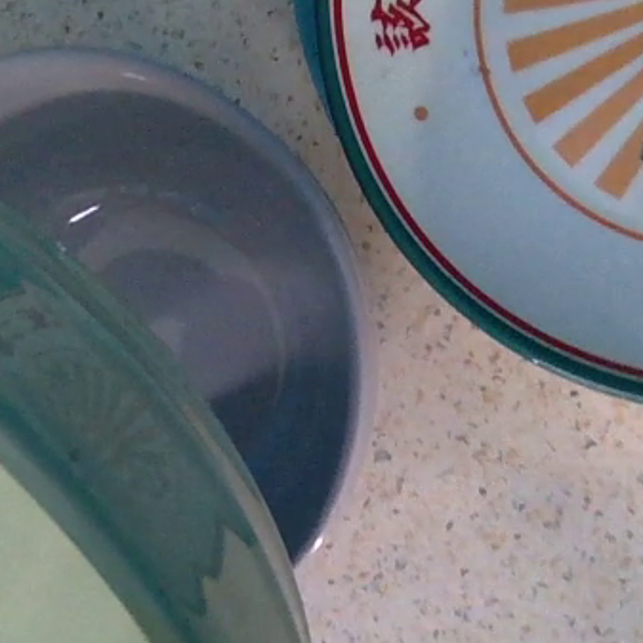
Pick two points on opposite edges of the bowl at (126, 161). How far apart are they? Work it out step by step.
True span ≈ 13.1 cm
Edge pixels: (9, 58), (366, 435)
Span in the image = √((366 − 9)² + (435 − 58)²) = 519 px
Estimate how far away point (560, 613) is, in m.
0.225
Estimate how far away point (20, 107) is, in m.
0.196
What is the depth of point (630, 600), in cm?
21.9
